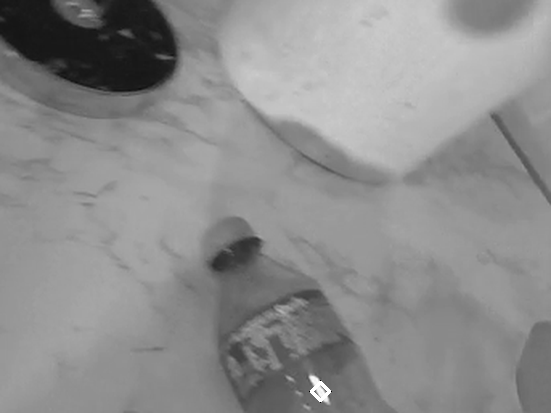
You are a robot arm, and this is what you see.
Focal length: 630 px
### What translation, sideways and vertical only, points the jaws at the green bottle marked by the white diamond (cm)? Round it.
5 to the right, 16 down

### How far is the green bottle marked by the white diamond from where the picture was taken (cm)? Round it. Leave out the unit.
28

